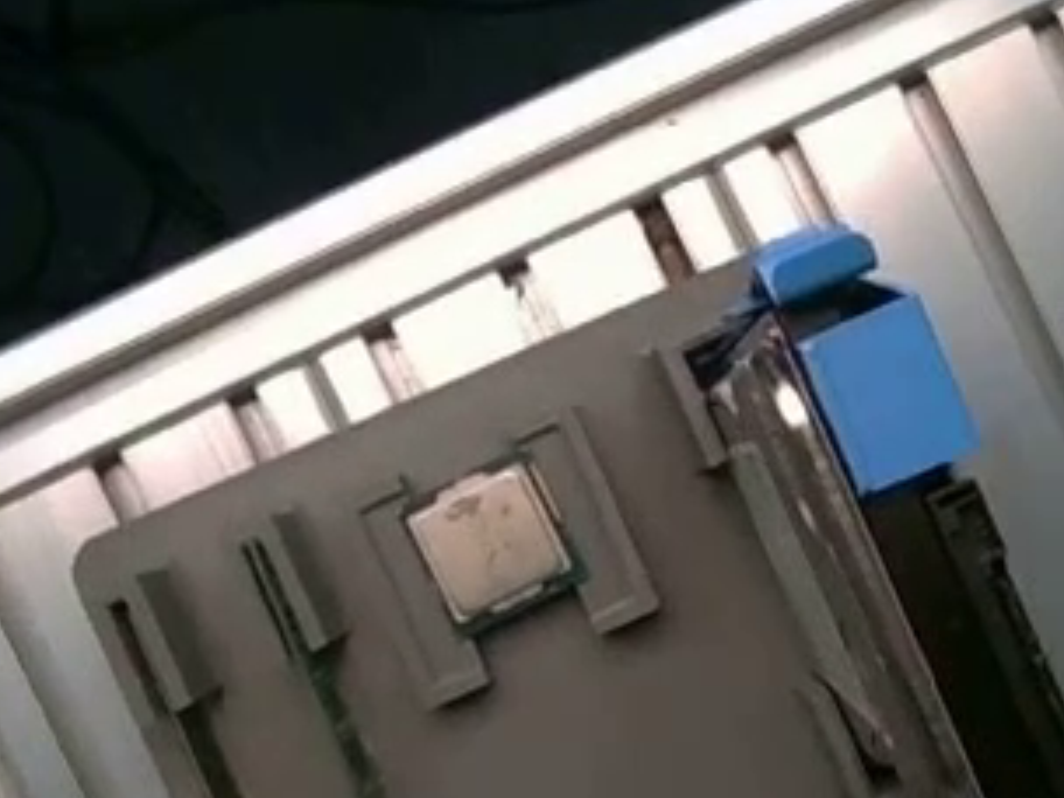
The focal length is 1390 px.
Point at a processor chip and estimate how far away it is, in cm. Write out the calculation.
Pixel: (488, 540)
Opposite edges: (463, 482), (522, 605)
Apparent span = √((522 − 463)² + (605 − 482)²) = 136 px
True span ≈ 3.5 cm
Distance from the camera = focal length × true span ÷ apparent span = 1390 × 3.5 ÷ 136 = 35.8 cm
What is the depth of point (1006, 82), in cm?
37.7
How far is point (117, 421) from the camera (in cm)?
36.8
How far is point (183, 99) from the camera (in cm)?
118.1
